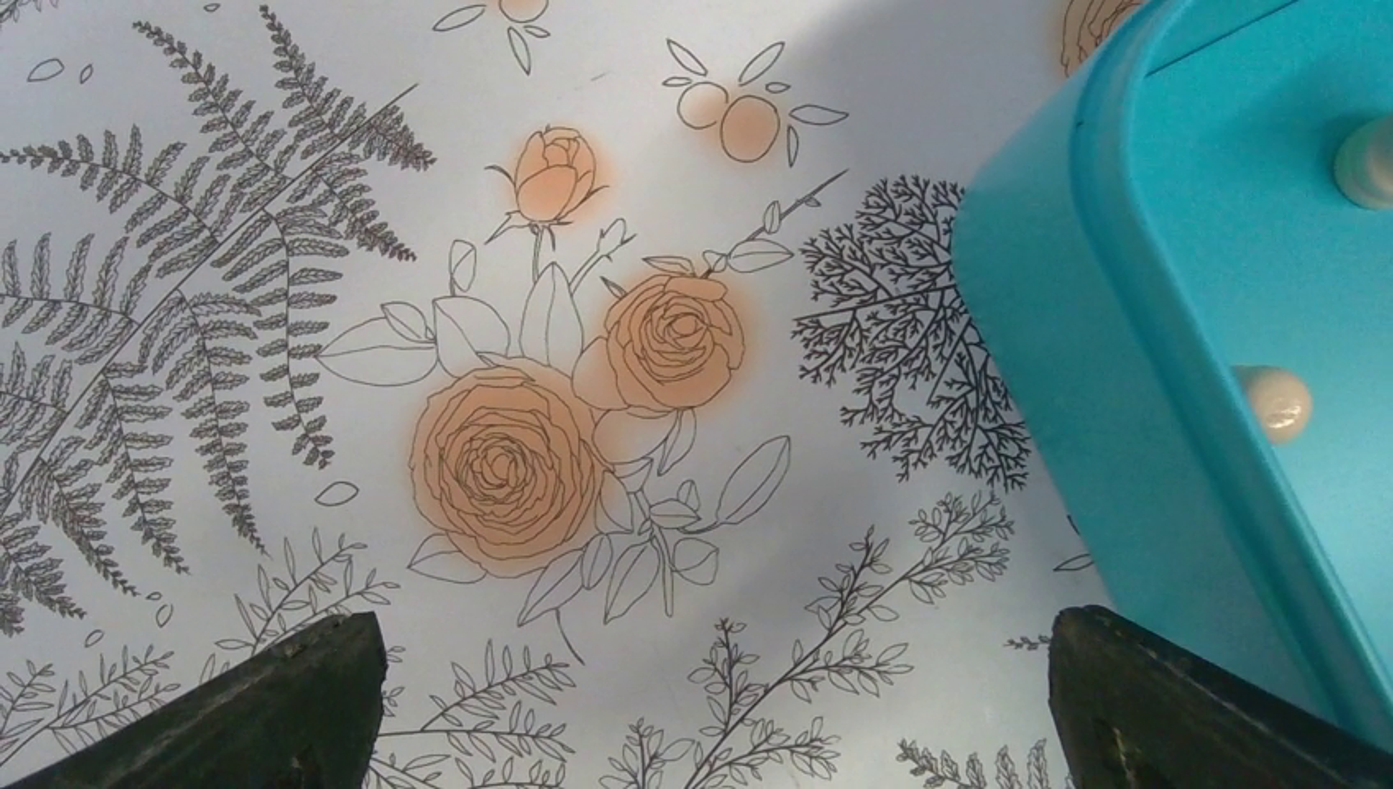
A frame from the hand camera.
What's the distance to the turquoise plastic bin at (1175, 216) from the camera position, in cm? 12.6
